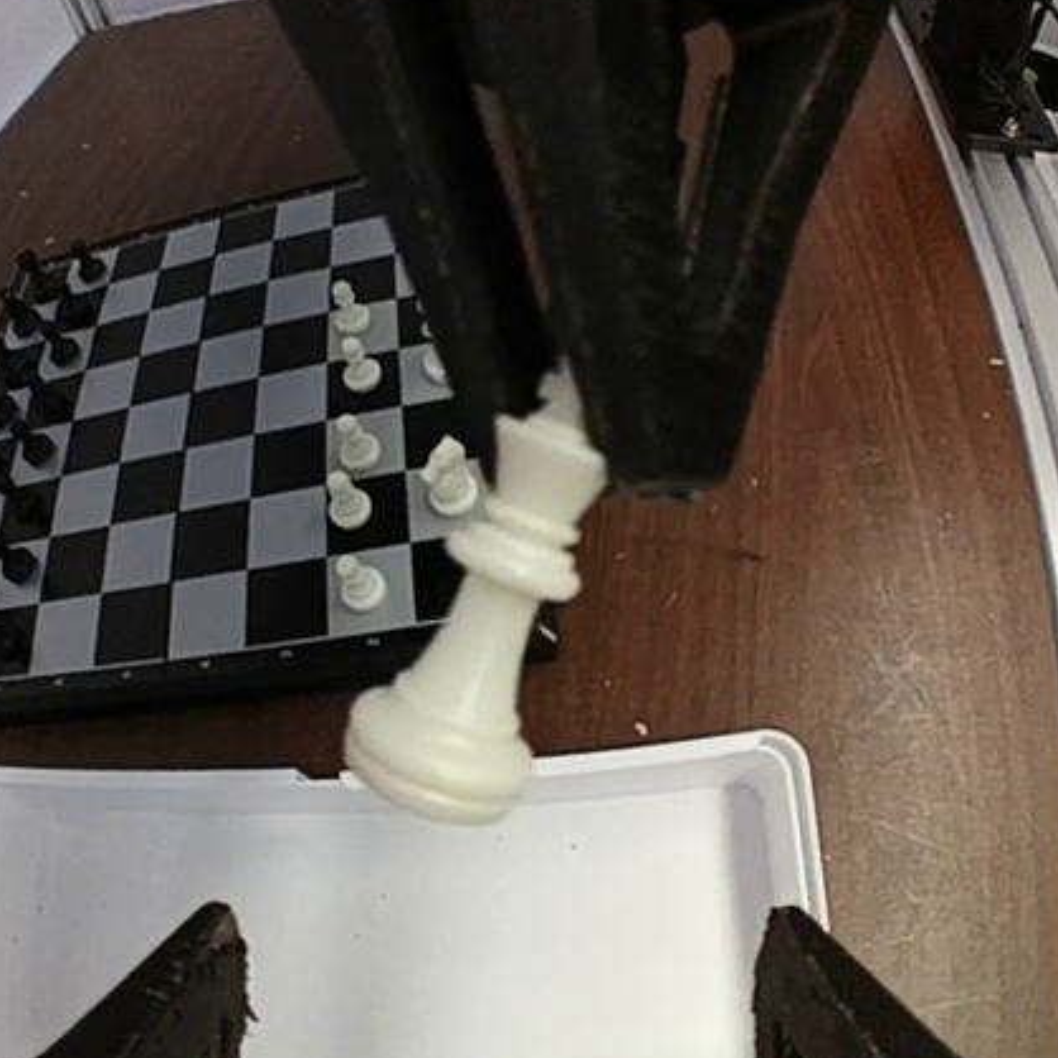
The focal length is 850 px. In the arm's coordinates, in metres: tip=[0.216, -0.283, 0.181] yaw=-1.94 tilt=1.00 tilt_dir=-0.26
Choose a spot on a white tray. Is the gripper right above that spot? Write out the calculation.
White tray: pixel (563, 950)
Going straight down, the gripper lands at: (593, 982)
Gap right in the image ≈ -0.008 m
Gap up in the image ≈ 0.011 m
Image right, in the arm's axes = (cos(yaw), sin(yaw)) = (cos(-1.94), sin(-1.94)) = (-0.361, -0.933)
Image up, in the arm's axes = (-sin(yaw), cos(yaw)) = (0.933, -0.361)
Move = gap right × image right + gap up × image up = -0.008 × (-0.361, -0.933) + 0.011 × (0.933, -0.361) = (0.013, 0.003) m
New position = tip + move = (0.216, -0.283) + (0.013, 0.003) = (0.229, -0.280) m
Length of the move = √(0.013² + 0.003²) = 0.013 m
Lined up (within 0.02 m)? 0.013 < 0.02, so yes
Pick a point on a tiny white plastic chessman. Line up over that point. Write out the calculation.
Tiny white plastic chessman: pixel (434, 740)
Going straight down, the gripper lands at: (593, 982)
Gap right in the image ≈ -0.002 m
Gap up in the image ≈ 0.019 m
Image right, in the arm's axes = (cos(yaw), sin(yaw)) = (cos(-1.94), sin(-1.94)) = (-0.361, -0.933)
Image up, in the arm's axes = (-sin(yaw), cos(yaw)) = (0.933, -0.361)
Move = gap right × image right + gap up × image up = -0.002 × (-0.361, -0.933) + 0.019 × (0.933, -0.361) = (0.018, -0.005) m
New position = tip + move = (0.216, -0.283) + (0.018, -0.005) = (0.234, -0.288) m
Length of the move = √(0.018² + (-0.005)²) = 0.019 m
Already lined up (within 0.02 m)? 0.019 < 0.02, so yes
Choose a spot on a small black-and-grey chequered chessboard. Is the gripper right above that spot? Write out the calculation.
Small black-and-grey chequered chessboard: pixel (186, 550)
Going straight down, the gripper lands at: (593, 982)
Gap right in the image ≈ -0.149 m
Gap up in the image ≈ 0.153 m
Image right, in the arm's axes = (cos(yaw), sin(yaw)) = (cos(-1.94), sin(-1.94)) = (-0.361, -0.933)
Image up, in the arm's axes = (-sin(yaw), cos(yaw)) = (0.933, -0.361)
Move = gap right × image right + gap up × image up = -0.149 × (-0.361, -0.933) + 0.153 × (0.933, -0.361) = (0.197, 0.084) m
New position = tip + move = (0.216, -0.283) + (0.197, 0.084) = (0.413, -0.199) m
Length of the move = √(0.197² + 0.084²) = 0.214 m
Lined up (within 0.02 m)? 0.214 ≥ 0.02, so no
